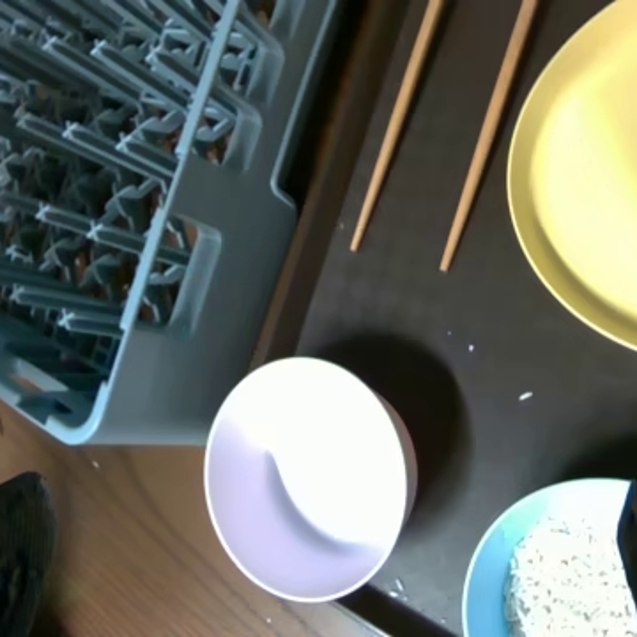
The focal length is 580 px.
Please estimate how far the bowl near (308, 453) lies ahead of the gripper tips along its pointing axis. ~20.0 cm
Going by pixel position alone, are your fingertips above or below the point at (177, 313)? below
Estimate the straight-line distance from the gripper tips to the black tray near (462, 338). ~22.3 cm
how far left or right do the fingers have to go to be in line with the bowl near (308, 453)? left 1.3 cm
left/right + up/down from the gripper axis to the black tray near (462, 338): right 6.9 cm, down 6.7 cm
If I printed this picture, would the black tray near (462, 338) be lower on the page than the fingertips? no
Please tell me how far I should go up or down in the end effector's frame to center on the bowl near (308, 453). down 14.1 cm
